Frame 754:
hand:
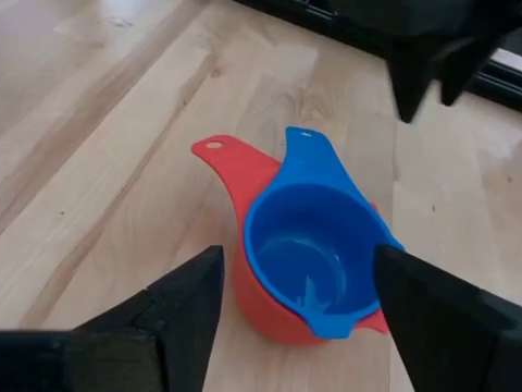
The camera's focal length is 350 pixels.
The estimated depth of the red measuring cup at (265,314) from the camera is 18.0 centimeters.
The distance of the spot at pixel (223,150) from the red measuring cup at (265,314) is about 9.6 centimeters.
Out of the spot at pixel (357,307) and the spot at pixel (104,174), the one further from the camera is the spot at pixel (104,174).
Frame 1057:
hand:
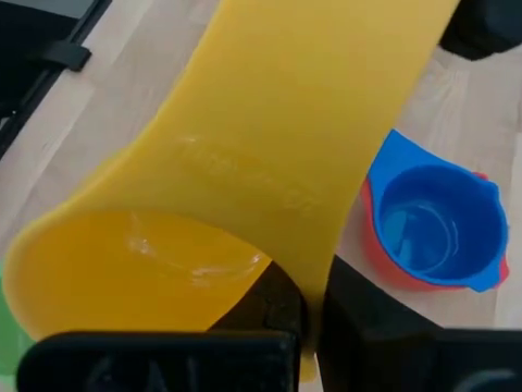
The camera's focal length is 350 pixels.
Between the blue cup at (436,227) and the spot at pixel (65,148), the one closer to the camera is the blue cup at (436,227).
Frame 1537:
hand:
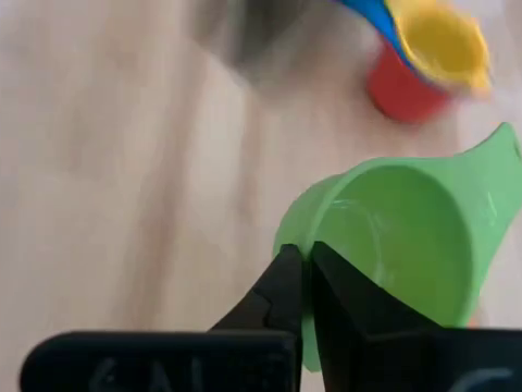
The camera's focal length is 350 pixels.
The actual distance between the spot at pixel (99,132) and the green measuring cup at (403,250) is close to 20.5 centimeters.
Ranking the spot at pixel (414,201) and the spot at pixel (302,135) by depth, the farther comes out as the spot at pixel (302,135).
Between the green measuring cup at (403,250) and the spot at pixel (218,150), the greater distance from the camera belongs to the spot at pixel (218,150).
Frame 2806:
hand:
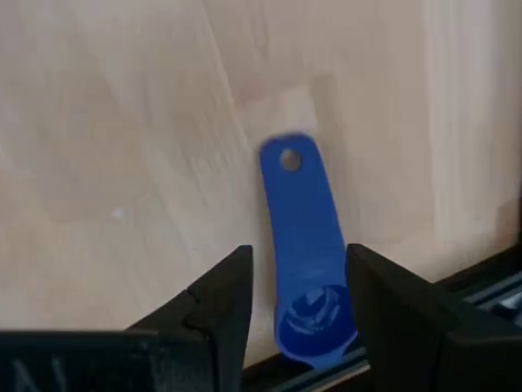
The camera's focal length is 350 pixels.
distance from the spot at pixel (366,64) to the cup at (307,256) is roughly 9.5 centimeters
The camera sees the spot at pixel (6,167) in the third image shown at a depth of 21.8 centimeters.
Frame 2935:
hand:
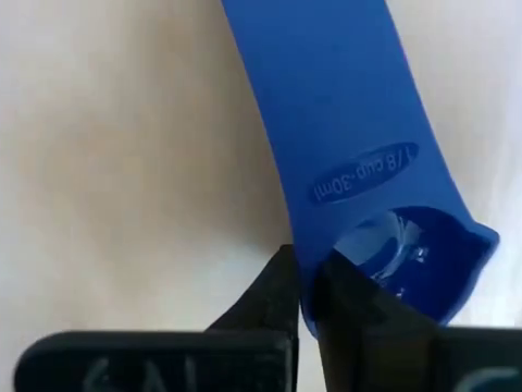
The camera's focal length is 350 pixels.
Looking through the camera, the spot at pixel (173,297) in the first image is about 7.1 centimeters away.
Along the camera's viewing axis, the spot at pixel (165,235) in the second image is 12.4 centimeters out.
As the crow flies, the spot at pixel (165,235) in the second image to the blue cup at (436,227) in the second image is 21.4 centimeters.
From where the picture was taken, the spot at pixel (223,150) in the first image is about 21.3 centimeters away.
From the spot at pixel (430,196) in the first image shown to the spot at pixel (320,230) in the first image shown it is 13.4 centimeters.
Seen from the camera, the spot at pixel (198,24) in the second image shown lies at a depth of 36.6 centimeters.
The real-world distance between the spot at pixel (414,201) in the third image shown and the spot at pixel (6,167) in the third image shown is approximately 23.2 centimeters.
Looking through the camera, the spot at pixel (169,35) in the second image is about 36.2 centimeters away.
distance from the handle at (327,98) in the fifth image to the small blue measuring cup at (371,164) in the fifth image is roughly 1.9 centimeters
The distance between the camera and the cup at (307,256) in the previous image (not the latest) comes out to 17.7 centimeters.
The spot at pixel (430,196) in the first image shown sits 30.2 centimeters from the camera.
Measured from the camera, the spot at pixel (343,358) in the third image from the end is 6.5 centimeters away.
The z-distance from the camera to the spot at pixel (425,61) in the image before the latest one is 17.1 centimeters.
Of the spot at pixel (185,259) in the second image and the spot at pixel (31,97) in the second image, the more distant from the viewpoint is the spot at pixel (31,97) in the second image.
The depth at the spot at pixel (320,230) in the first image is 22.5 centimeters.
